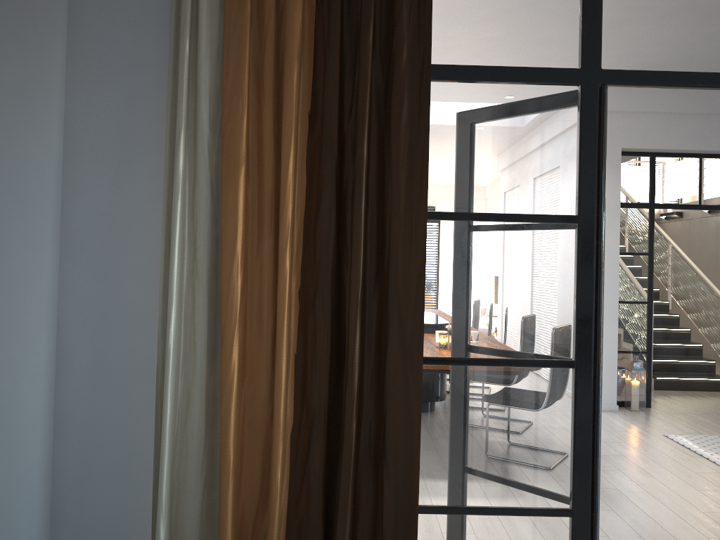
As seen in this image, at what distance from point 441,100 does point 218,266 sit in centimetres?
97

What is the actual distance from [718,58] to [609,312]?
4551 mm

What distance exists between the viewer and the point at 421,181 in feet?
5.99

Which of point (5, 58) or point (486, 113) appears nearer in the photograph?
point (5, 58)

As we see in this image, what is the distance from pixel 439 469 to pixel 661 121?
18.1 feet

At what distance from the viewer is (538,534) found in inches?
86.5

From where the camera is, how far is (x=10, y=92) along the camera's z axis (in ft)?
5.50

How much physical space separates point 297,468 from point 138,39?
143 cm

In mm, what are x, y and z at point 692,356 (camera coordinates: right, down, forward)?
(4342, 1339, 8147)

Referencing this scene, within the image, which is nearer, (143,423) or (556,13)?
(143,423)

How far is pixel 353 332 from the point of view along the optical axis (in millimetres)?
1822

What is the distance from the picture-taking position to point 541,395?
2.21 meters

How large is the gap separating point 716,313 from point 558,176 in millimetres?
6933

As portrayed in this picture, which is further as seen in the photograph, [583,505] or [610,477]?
[610,477]

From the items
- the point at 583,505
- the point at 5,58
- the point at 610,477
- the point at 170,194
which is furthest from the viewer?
the point at 610,477

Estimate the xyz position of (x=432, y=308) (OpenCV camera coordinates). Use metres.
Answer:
(0.26, 0.19, 2.21)

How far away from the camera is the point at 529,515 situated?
219 centimetres

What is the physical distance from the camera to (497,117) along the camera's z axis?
2.22 m

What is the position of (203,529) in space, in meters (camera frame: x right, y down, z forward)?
(-0.48, 0.84, 1.90)

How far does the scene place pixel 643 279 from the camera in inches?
260

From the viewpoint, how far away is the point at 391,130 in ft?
6.09

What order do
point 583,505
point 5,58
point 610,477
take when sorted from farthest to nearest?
1. point 610,477
2. point 583,505
3. point 5,58

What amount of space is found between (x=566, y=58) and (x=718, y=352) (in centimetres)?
705
